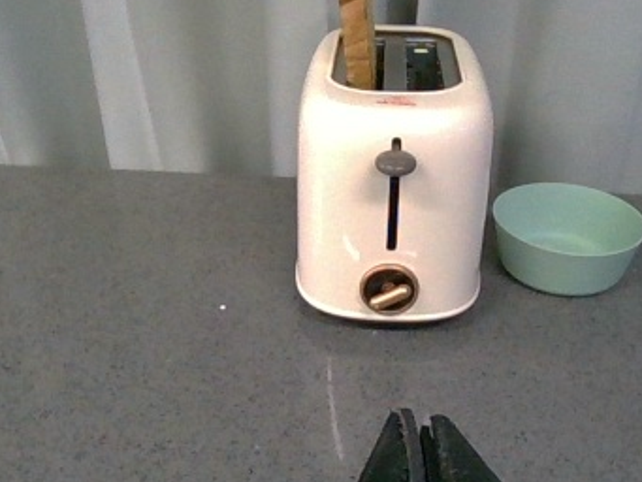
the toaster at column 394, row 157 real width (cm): 12.3
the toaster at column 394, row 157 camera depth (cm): 44.5
